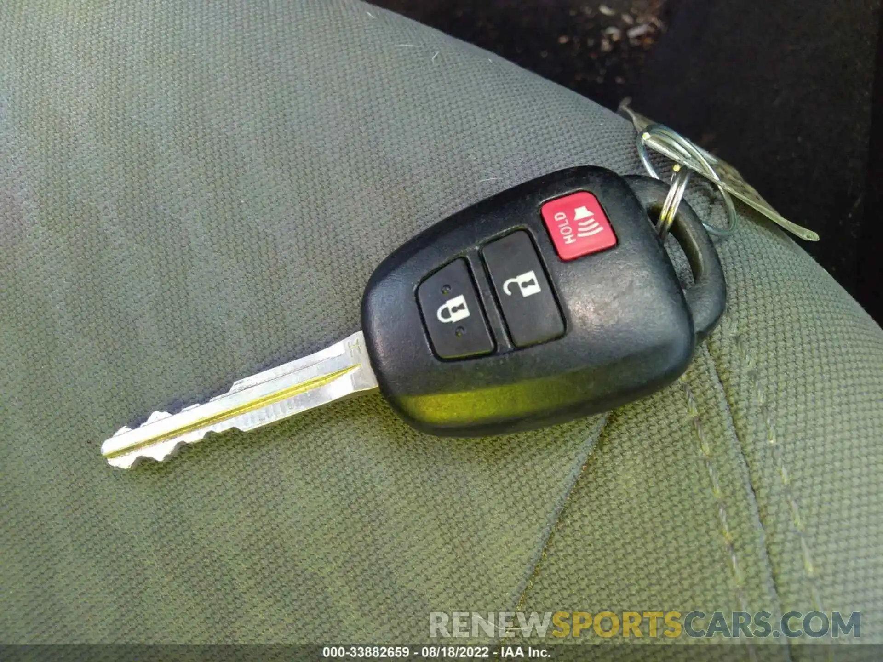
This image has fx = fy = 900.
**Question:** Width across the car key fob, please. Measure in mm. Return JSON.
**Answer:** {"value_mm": 38}

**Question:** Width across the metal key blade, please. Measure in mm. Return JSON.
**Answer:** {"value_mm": 8}

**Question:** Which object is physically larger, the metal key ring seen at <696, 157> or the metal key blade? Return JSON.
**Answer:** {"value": "metal key blade"}

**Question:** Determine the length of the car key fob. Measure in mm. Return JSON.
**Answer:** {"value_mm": 57}

